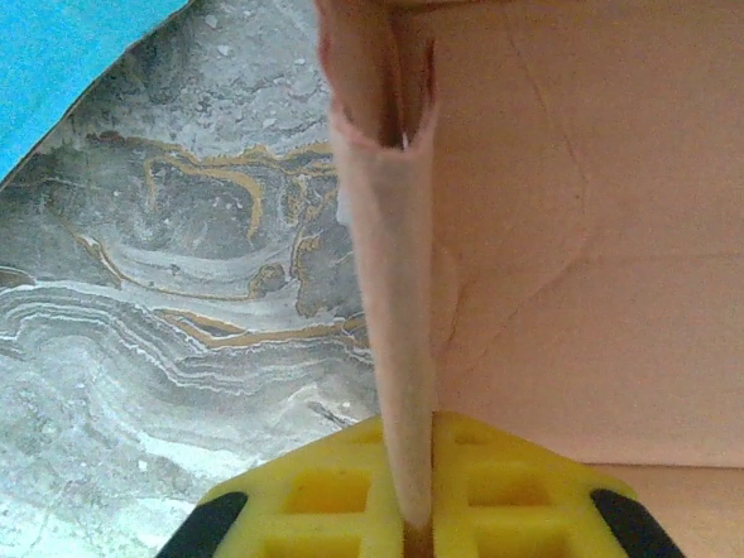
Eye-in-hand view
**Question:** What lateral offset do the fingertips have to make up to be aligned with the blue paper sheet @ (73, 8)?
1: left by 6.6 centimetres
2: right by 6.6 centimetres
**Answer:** 1

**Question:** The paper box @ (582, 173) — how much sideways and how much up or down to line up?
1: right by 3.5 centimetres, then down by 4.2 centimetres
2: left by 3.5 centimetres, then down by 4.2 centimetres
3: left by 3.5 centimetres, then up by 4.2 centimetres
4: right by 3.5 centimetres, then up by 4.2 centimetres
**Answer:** 4

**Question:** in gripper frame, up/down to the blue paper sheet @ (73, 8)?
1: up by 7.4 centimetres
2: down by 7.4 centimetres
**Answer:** 1

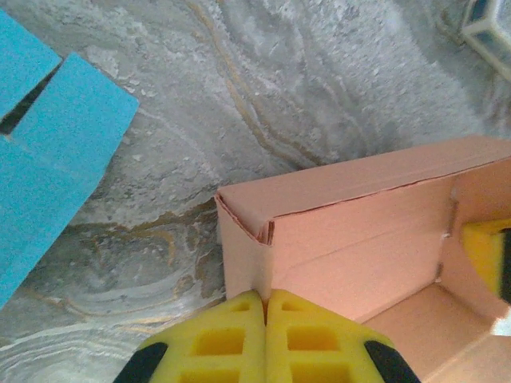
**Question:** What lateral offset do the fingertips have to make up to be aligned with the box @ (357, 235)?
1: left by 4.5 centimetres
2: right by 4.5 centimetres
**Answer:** 2

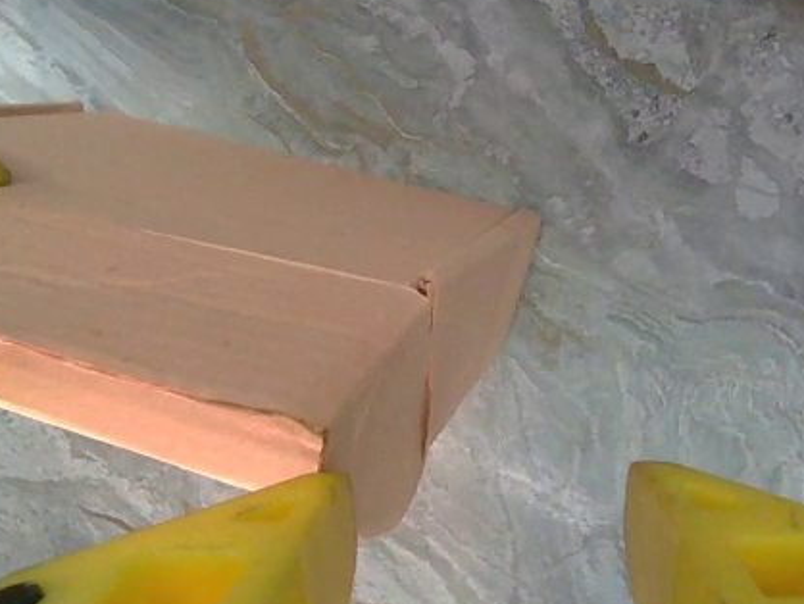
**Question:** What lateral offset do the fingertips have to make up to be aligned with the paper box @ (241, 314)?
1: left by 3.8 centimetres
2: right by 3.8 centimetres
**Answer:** 1

